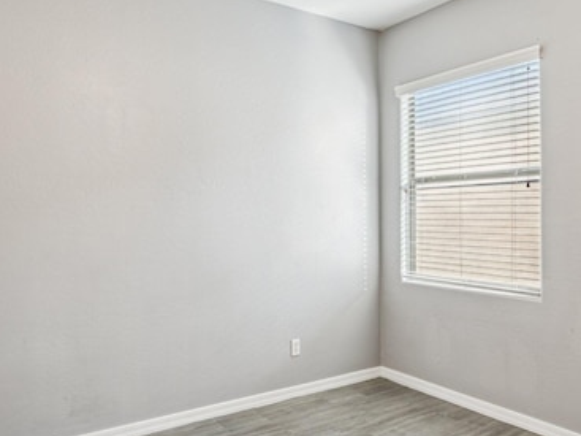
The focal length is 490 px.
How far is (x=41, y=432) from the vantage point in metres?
2.48

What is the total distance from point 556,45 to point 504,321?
163 centimetres

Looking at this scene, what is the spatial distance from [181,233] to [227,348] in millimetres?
804

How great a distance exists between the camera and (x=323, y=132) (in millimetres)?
3651

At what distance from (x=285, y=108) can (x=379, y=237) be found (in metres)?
1.27

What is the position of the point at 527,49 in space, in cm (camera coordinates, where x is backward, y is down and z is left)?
(-300, -97, -137)

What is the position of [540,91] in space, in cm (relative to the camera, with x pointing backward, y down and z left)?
(-299, -73, -143)

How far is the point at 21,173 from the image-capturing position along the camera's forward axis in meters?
2.43

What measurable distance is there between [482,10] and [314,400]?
9.11ft

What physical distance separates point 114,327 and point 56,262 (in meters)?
0.49

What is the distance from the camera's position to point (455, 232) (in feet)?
11.5

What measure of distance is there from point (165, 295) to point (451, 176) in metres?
2.08

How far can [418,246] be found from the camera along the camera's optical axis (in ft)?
12.3

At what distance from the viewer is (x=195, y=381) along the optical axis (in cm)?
301

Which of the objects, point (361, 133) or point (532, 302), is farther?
point (361, 133)

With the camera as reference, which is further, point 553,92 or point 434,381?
point 434,381

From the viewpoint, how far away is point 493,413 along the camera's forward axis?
318 cm

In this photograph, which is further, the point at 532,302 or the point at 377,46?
the point at 377,46

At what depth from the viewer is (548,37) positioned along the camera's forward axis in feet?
9.61

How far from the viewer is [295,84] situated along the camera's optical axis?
3.49 meters

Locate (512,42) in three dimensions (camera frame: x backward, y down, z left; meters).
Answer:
(-3.10, -1.06, -1.32)
